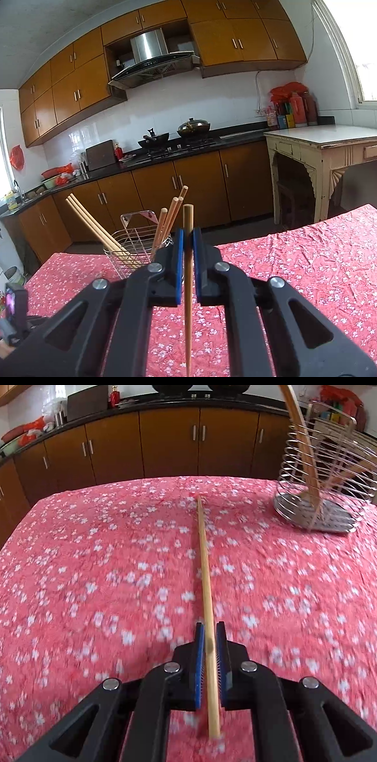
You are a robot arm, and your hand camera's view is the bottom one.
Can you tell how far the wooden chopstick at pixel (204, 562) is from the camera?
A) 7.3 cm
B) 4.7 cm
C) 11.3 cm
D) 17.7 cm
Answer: D
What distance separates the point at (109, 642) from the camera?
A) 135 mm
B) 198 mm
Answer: A
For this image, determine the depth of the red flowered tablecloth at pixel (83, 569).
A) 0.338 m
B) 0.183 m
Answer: B
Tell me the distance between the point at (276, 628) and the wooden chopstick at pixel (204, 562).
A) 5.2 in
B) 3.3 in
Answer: B
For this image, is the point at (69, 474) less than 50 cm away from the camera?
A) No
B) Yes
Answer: A
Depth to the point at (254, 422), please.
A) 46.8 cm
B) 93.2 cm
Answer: B
